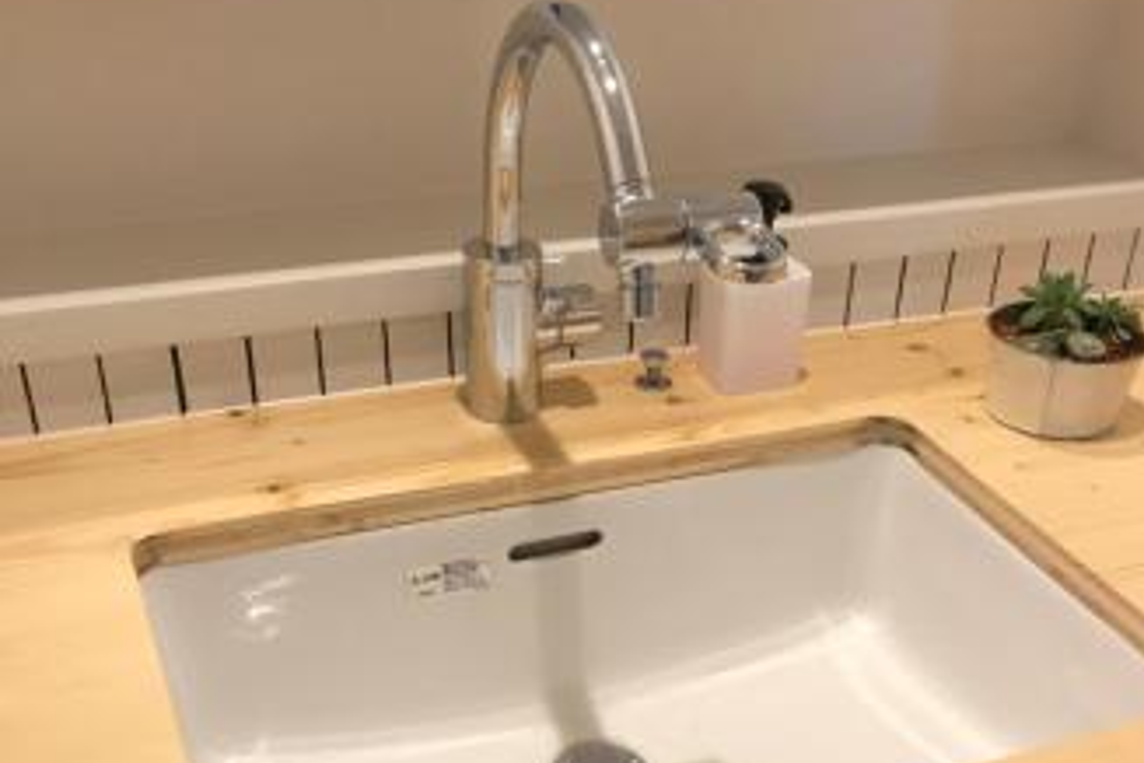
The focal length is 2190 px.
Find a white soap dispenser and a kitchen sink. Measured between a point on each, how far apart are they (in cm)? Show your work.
White soap dispenser: at (750, 302), depth: about 144.0 cm
Kitchen sink: at (617, 677), depth: about 144.5 cm
Difference in the image plane: about 26.1 cm
Depth difference = 144.5 - 144.0 = 0.5 cm
Total distance = sqrt(difference in the image plane^2 + depth difference^2) = sqrt(26.1^2 + 0.5^2) = 26.1 cm
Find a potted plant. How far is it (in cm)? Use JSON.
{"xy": [1065, 358], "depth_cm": 141.7}
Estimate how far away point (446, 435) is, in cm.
142.0
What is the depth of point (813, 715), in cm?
142.7
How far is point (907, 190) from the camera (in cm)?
156.4
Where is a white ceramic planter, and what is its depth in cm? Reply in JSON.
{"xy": [1058, 393], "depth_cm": 142.9}
